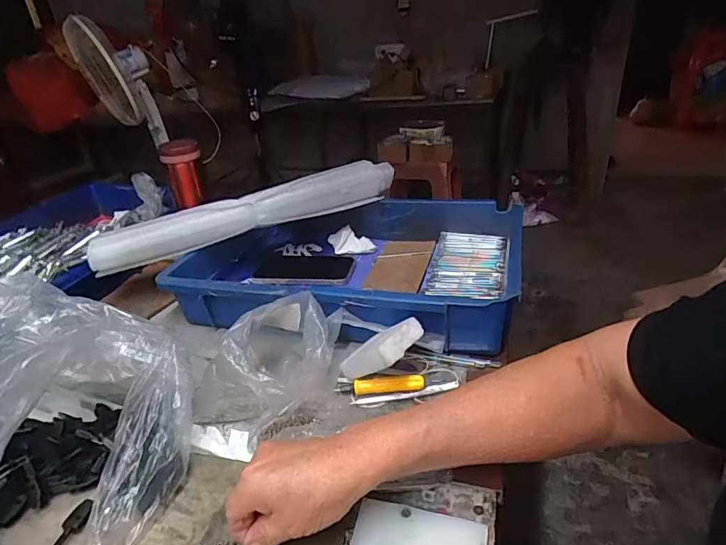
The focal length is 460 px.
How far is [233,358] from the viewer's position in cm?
40.7

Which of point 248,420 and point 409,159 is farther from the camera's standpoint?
point 409,159

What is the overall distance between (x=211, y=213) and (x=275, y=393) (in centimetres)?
31.0

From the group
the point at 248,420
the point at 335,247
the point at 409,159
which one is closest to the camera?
the point at 248,420

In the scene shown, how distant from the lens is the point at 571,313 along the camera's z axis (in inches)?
58.95

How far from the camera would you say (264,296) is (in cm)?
51.0

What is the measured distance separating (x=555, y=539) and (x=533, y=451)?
786 mm

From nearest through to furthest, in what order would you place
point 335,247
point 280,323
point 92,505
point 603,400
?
point 603,400 < point 92,505 < point 280,323 < point 335,247

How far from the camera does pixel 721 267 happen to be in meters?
0.918

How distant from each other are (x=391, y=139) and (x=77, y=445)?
139.1 centimetres

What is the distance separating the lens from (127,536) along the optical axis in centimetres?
34.4

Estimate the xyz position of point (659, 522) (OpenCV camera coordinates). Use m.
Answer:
(0.585, 0.493, 0.910)

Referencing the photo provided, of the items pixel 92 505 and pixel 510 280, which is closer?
pixel 92 505

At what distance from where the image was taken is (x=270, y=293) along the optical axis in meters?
0.506

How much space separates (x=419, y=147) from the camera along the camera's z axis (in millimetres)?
1599

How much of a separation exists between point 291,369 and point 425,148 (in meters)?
1.255

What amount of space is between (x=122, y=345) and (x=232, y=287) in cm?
14.2

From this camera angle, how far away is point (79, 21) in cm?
139.1

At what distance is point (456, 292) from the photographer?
0.582m

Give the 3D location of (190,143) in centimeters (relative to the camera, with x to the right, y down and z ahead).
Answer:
(-25.5, -19.1, 67.5)

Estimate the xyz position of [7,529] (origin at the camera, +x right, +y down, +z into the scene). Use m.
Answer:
(-0.280, 0.202, 0.360)

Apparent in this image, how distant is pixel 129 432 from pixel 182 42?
5.112 ft

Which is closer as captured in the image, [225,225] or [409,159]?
[225,225]
